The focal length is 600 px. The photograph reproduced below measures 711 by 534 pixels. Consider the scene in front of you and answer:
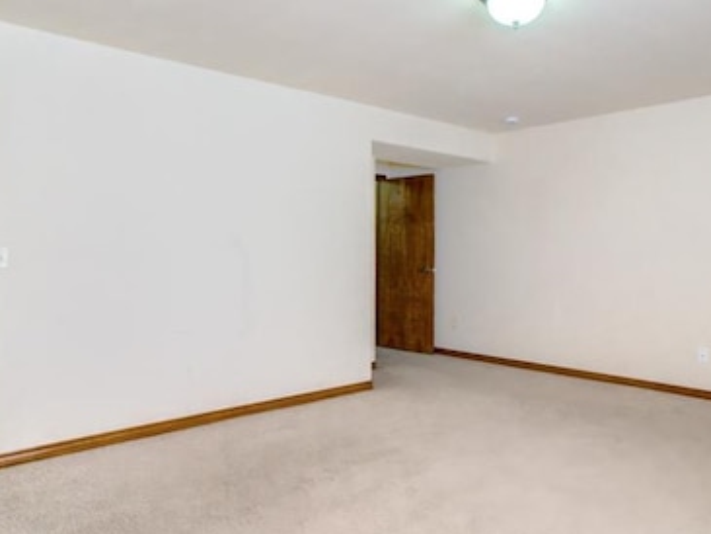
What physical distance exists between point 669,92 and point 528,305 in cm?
229

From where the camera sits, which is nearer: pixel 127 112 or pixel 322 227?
pixel 127 112

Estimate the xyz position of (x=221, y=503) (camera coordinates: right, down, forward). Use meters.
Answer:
(-0.60, 1.06, 2.72)

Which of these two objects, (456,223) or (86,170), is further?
(456,223)

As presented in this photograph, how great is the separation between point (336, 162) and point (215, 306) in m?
1.52

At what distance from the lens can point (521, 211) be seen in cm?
591

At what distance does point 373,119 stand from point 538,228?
201 cm

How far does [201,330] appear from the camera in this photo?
397 centimetres

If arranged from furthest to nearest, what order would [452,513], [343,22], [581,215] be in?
[581,215] → [343,22] → [452,513]

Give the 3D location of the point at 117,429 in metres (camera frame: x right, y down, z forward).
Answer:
(-1.42, 0.97, 3.61)

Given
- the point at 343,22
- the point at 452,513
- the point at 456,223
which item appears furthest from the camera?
the point at 456,223

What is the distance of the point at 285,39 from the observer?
11.1ft

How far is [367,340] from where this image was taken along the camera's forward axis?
5.01 meters

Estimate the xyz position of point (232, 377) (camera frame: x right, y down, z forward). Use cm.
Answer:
(-84, 76, 414)

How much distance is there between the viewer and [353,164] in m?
4.85

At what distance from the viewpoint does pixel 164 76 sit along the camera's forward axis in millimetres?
3751

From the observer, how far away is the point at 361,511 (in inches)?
104

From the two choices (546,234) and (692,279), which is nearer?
(692,279)

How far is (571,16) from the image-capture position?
119 inches

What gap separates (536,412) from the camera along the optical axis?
169 inches

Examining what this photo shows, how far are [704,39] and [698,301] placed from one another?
224 cm

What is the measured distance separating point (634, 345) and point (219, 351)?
138 inches

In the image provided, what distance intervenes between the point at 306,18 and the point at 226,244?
1651 mm
